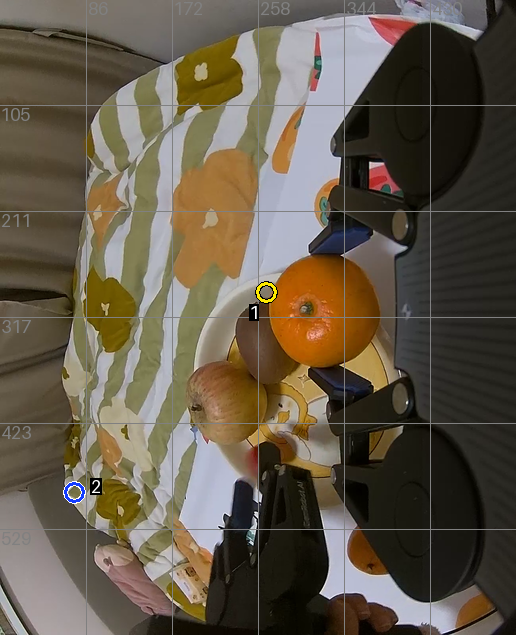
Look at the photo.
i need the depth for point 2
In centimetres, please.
Approx. 101 centimeters
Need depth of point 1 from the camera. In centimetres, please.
Approx. 23 centimeters
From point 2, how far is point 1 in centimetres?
Approx. 139 centimeters
